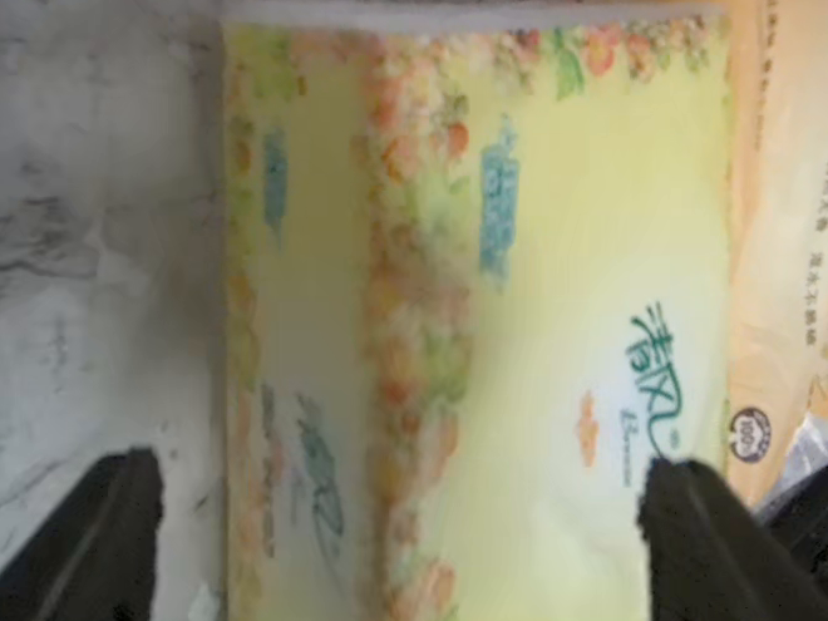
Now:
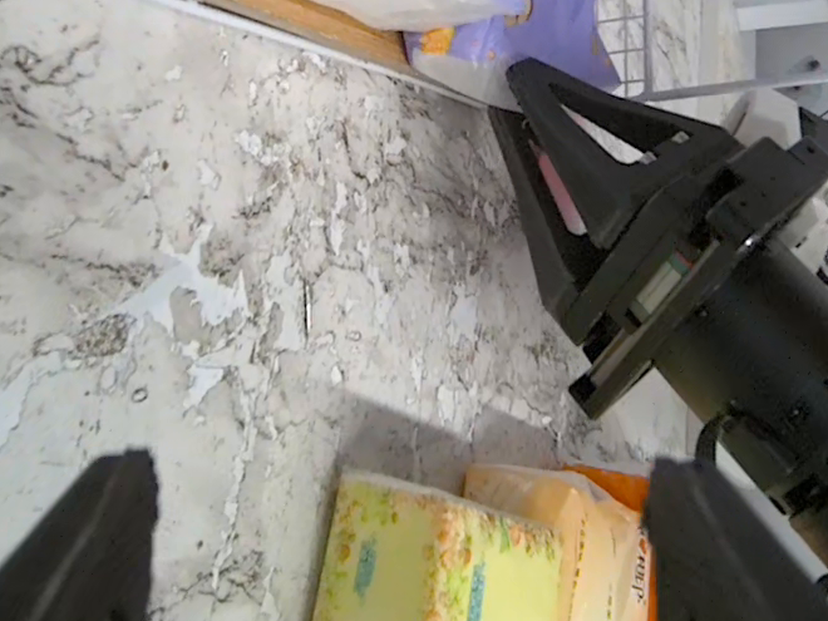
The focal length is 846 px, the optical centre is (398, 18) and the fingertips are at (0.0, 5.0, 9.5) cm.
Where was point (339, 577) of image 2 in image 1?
[243, 200]
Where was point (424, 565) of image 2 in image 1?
[358, 175]
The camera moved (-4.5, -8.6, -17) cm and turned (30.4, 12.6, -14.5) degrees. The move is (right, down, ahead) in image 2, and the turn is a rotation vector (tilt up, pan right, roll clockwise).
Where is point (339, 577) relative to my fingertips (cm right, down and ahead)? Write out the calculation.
Match in image 1: (243, 200)
Lens distortion: small
Corrected for the turn = (243, 200) rotated by (-30.4, -12.6, 14.5) degrees = (-184, 735)
Shift in x = -184 − 339 = -523 px
Pixels from centre = -184 − 398 = -582 px
Depth = (focal length × move right − pixels from centre × move ahead) ÷ shift = (846 × (-4.5) − (-582) × (-17)) ÷ (-523) = (-3807 − 9894) ÷ (-523) = -13701 ÷ (-523) = 26.2 cm
Right of the camera ≈ -1.9 cm
Down from the camera ≈ 16.2 cm
From the fingertips = (right, down, depth) − fingertips = (-1.9, 16.2, 26.2) − (0.0, 5.0, 9.5) = (-1.9, 11.2, 16.7) cm
Between the fingers? no
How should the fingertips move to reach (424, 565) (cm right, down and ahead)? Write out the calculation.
Match in image 1: (358, 175)
Lens distortion: small
Corrected for the turn = (358, 175) rotated by (-30.4, -12.6, 14.5) degrees = (-3, 719)
Shift in x = -3 − 424 = -427 px
Pixels from centre = -3 − 398 = -401 px
Depth = (focal length × move right − pixels from centre × move ahead) ÷ shift = (846 × (-4.5) − (-401) × (-17)) ÷ (-427) = (-3807 − 6817) ÷ (-427) = -10624 ÷ (-427) = 24.9 cm
Right of the camera ≈ 0.7 cm
Down from the camera ≈ 15.1 cm
From the fingertips = (right, down, depth) − fingertips = (0.7, 15.1, 24.9) − (0.0, 5.0, 9.5) = (0.7, 10.1, 15.4) cm
Between the fingers? no
